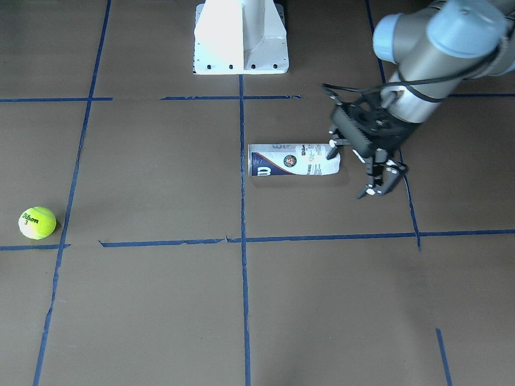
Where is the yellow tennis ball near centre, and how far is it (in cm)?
(35, 223), 76.6 cm
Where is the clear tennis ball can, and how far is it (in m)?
(264, 160), 0.843 m
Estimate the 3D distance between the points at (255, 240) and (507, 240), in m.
0.58
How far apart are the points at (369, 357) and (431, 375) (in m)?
0.12
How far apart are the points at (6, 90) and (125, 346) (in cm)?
74.0
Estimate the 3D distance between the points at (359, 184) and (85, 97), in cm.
74.3
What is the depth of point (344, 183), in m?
0.91
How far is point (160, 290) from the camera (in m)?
0.78
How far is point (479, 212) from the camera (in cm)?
88.7
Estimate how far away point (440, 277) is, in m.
0.82
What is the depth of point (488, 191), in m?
0.92
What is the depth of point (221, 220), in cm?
85.0
